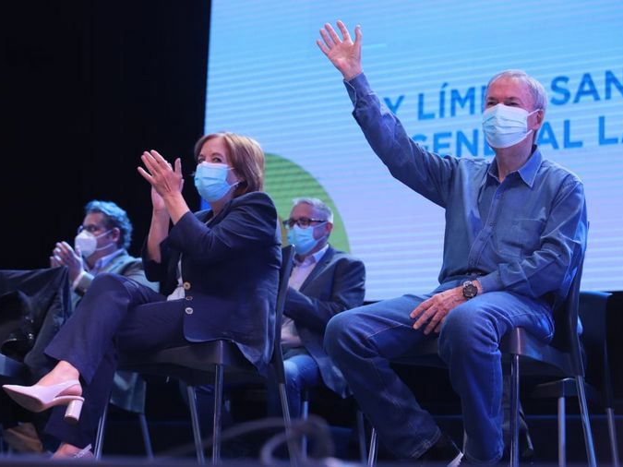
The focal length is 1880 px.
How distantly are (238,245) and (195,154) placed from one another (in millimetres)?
821

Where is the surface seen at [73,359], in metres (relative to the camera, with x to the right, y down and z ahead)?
(-0.68, 0.36, 5.36)

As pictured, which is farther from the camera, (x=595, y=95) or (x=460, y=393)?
(x=595, y=95)

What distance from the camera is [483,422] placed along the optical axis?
16.2 feet

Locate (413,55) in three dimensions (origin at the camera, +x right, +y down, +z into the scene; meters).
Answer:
(0.48, -0.83, 8.73)

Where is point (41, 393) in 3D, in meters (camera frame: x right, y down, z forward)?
(-0.72, 0.42, 4.97)

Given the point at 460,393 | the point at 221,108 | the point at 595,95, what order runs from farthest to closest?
the point at 221,108 > the point at 595,95 > the point at 460,393

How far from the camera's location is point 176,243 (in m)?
5.84

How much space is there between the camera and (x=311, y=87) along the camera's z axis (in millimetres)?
9297

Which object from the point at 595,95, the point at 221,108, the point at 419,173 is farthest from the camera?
the point at 221,108

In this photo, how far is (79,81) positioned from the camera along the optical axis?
11.0 meters

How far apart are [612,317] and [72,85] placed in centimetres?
422

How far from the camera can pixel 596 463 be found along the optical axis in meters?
7.10

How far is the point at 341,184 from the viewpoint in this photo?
29.2 feet

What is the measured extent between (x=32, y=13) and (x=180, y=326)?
5.70 metres

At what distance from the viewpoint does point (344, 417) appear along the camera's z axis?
9.03 metres

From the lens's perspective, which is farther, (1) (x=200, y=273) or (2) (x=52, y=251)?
(2) (x=52, y=251)

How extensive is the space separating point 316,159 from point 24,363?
271 centimetres

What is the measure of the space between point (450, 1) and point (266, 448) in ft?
22.3

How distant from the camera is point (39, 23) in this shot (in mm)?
11186

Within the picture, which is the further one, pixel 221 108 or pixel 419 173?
pixel 221 108

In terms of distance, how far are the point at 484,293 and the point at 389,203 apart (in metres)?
3.39

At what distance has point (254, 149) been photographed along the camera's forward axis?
6.55 m
